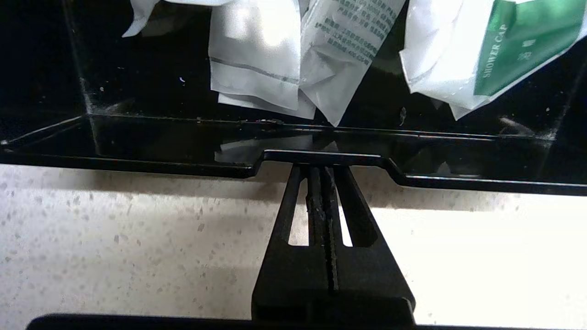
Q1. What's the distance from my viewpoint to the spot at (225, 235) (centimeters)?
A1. About 16.7 centimeters.

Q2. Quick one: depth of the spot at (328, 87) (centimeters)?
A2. About 12.7 centimeters.

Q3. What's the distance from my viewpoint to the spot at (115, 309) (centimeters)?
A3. About 18.8 centimeters.

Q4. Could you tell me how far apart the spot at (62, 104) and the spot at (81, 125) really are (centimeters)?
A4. About 1.9 centimeters.

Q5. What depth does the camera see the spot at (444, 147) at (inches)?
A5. About 5.1 inches.

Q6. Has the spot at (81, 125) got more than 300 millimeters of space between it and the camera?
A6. No.

